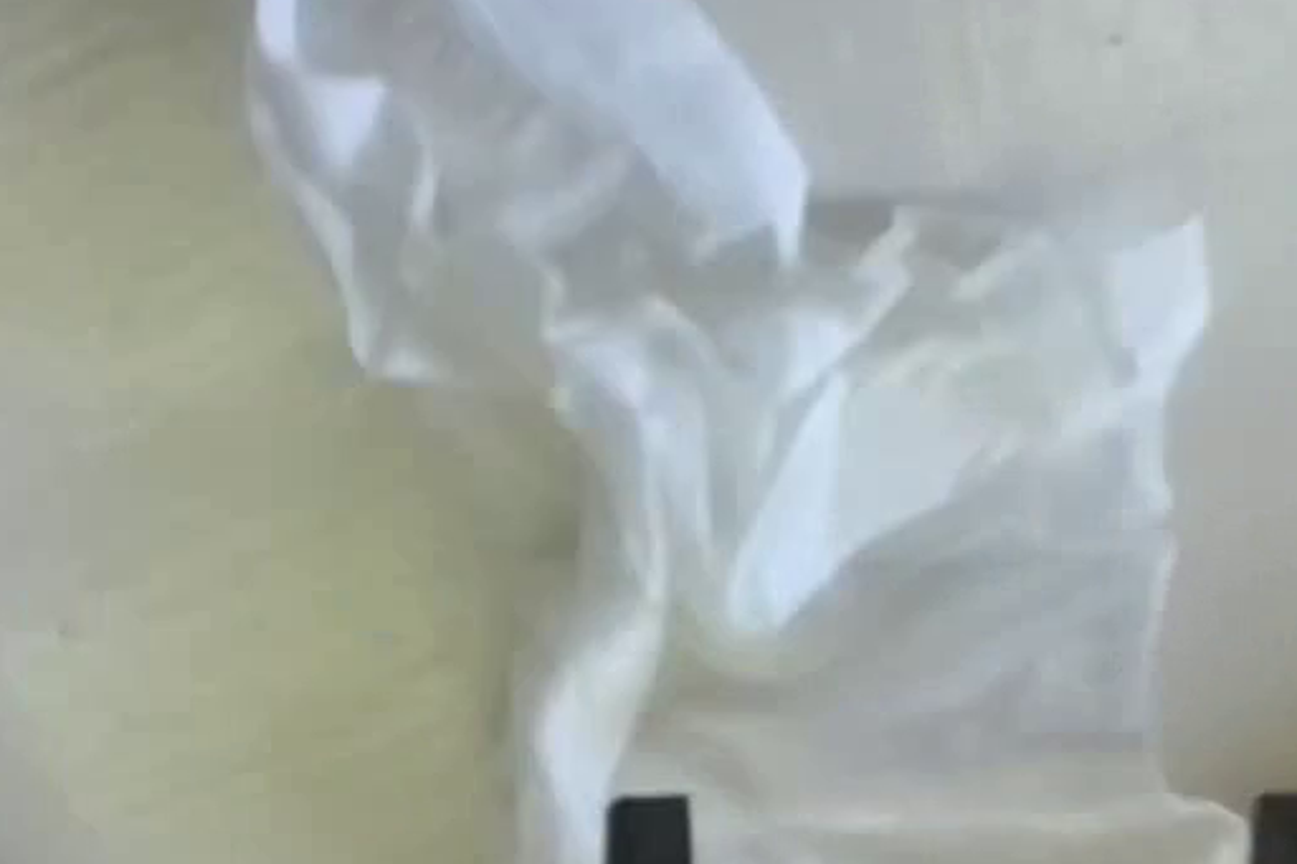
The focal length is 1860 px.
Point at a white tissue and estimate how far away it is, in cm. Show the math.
Location: (799, 401)
Edges: (487, 496), (1205, 261)
Size in the image = sqrt((1205 - 487)^2 + (496 - 261)^2) = 755 px
True size ≈ 9.0 cm
Depth = focal length * true size / size in the image = 1860 * 9.0 / 755 = 22.2 cm
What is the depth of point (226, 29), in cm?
18.7
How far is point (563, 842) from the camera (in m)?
0.225
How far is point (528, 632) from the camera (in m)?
0.231
